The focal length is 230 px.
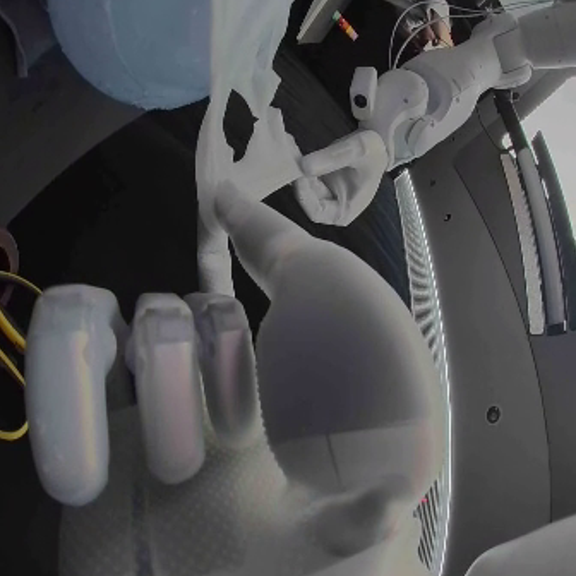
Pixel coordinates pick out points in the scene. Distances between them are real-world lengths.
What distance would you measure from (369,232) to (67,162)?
150.2cm

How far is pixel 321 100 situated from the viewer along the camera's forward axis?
1665 millimetres

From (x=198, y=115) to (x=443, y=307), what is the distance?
5.579 ft

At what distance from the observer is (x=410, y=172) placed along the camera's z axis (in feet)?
7.303

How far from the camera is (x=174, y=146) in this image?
644 mm

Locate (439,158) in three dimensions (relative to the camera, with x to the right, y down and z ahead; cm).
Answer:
(156.4, -100.6, 193.0)

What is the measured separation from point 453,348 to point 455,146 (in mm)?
1610

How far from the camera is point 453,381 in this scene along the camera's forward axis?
3.842ft

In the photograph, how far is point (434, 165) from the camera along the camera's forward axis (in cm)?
196.2

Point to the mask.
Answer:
(258, 16)

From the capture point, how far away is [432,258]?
5.368ft

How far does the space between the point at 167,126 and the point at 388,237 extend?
1.563 meters

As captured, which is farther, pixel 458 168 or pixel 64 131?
pixel 458 168

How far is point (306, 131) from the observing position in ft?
4.201

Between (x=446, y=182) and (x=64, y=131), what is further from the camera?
(x=446, y=182)

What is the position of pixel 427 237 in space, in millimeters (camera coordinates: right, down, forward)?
(1185, -322, 1748)

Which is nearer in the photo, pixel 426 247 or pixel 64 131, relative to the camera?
pixel 64 131

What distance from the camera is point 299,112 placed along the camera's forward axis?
1.313 m
